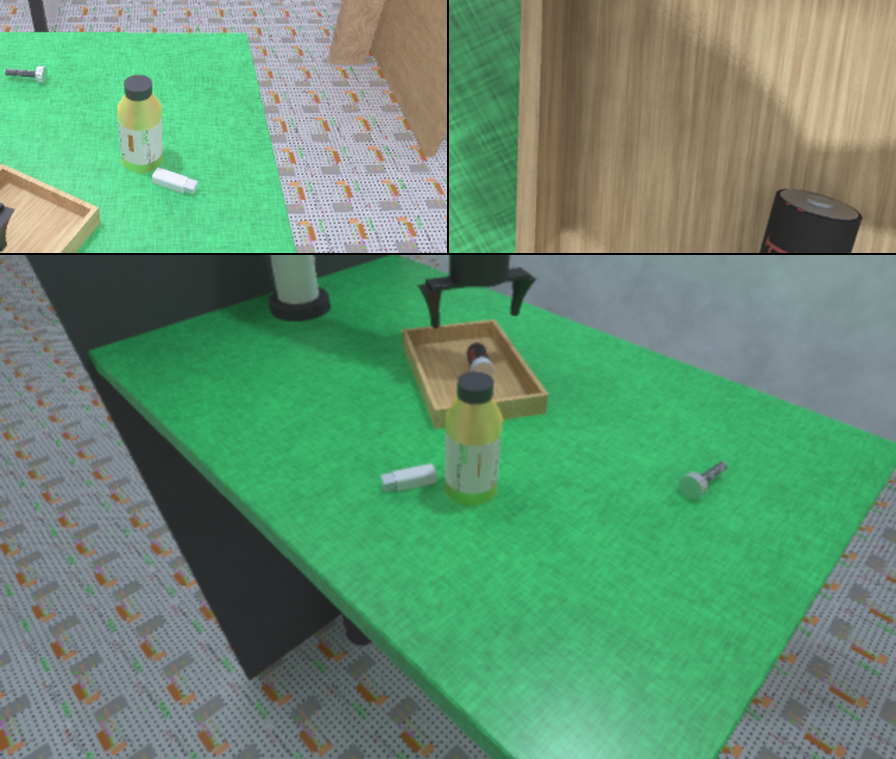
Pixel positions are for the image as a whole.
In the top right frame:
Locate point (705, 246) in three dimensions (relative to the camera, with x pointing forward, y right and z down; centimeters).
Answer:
(17.3, 1.1, 3.9)

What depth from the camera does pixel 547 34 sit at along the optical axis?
152 millimetres

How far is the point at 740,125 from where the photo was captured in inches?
6.52

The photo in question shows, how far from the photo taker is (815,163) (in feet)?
0.538

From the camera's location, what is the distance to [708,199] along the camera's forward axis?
0.170m

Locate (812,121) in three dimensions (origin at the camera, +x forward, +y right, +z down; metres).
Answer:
(0.162, 0.043, -0.002)

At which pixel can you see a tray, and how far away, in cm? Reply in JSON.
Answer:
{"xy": [734, 116], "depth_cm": 16.5}

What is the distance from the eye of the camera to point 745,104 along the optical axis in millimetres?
164

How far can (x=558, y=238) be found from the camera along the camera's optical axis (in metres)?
0.178

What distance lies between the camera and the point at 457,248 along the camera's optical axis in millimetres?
188

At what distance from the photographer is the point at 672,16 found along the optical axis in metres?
0.164
